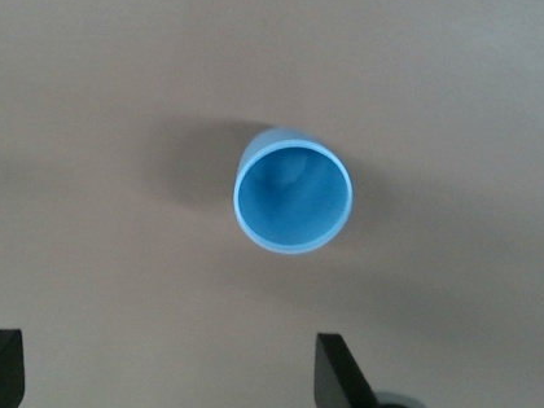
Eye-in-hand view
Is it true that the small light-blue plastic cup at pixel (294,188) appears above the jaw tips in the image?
Yes.
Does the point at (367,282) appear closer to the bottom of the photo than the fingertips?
No.
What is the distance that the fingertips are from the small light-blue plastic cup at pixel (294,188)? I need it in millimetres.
280 millimetres, roughly.
